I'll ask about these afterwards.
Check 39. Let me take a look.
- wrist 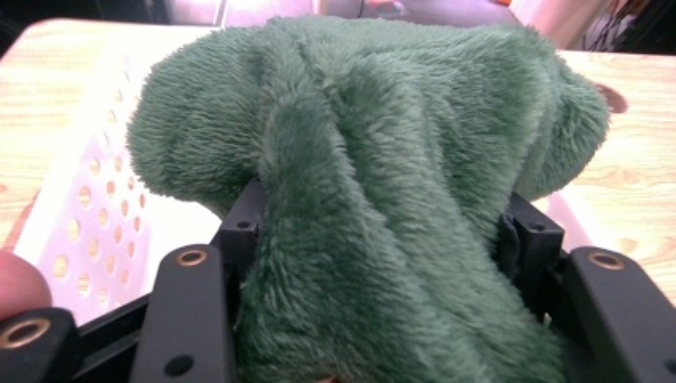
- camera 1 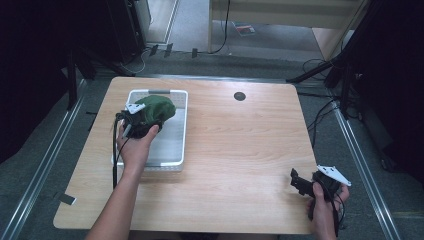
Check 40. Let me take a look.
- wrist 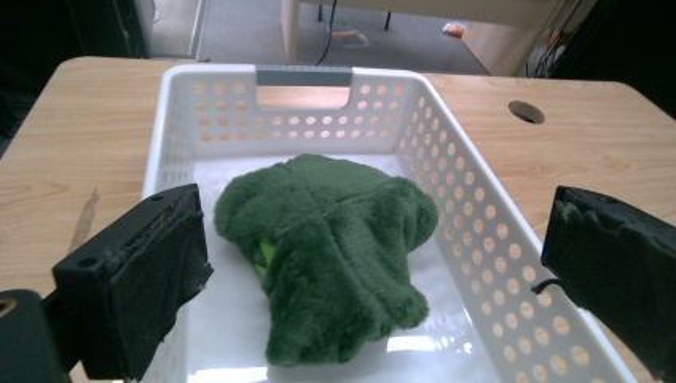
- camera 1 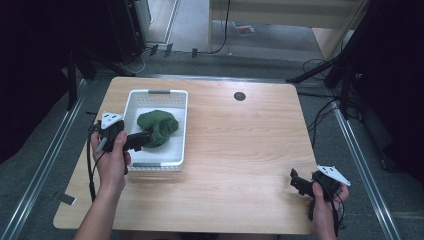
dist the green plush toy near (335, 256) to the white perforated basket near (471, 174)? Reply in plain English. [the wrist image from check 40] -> Best guess: 4.8 in.
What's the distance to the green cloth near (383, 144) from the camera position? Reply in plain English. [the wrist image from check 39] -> Maybe 2.8 in.
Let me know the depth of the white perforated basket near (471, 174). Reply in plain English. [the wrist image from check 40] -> Looks like 9.6 in.
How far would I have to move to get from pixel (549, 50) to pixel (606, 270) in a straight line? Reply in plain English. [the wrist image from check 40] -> It's about 76.5 in.
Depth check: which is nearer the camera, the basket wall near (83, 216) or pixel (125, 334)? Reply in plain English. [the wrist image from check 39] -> That's pixel (125, 334).
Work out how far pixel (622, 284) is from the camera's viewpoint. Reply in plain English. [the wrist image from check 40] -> Close to 2.7 in.
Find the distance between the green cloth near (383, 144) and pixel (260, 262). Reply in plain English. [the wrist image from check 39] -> My estimate is 1.4 in.
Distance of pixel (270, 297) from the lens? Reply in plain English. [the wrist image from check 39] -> Roughly 2.7 in from the viewpoint.
